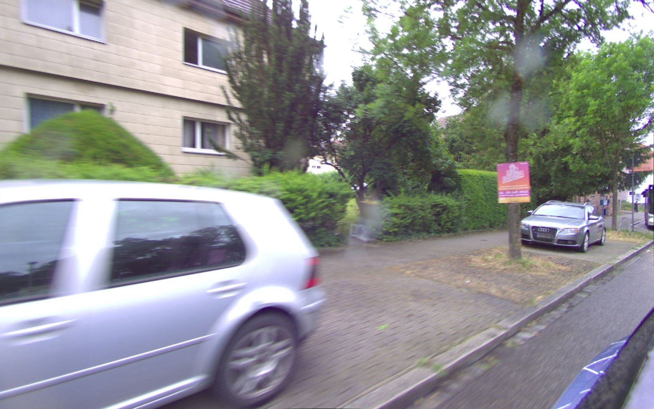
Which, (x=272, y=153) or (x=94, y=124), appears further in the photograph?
(x=272, y=153)

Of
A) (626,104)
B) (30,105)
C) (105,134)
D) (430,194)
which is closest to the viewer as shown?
(105,134)

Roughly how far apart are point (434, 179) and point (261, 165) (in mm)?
7874

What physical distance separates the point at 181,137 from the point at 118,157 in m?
4.86

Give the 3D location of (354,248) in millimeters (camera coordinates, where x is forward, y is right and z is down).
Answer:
(8225, 766, 1123)

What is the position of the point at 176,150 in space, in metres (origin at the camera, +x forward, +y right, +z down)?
(10.56, -4.56, -1.49)

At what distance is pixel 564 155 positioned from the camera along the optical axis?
1875 centimetres

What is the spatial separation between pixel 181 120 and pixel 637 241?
54.6 ft

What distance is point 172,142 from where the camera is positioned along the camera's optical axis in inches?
412

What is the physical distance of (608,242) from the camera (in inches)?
474

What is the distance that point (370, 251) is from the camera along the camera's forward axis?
790 centimetres

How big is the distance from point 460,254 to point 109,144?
7735 mm

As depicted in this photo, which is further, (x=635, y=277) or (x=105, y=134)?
(x=635, y=277)

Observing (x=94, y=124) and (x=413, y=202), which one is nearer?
(x=94, y=124)

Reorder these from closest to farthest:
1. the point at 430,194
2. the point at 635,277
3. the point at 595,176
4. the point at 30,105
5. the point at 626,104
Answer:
the point at 635,277
the point at 30,105
the point at 430,194
the point at 626,104
the point at 595,176

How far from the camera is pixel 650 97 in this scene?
12.7 metres

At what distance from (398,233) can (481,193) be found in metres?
5.32

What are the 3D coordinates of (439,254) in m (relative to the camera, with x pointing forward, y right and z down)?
(7.93, 2.75, 1.21)

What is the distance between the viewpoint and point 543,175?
747 inches

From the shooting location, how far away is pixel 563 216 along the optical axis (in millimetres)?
9914

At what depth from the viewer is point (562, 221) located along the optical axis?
31.8ft

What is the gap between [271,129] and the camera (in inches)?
335

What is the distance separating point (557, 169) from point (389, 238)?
12.7 m
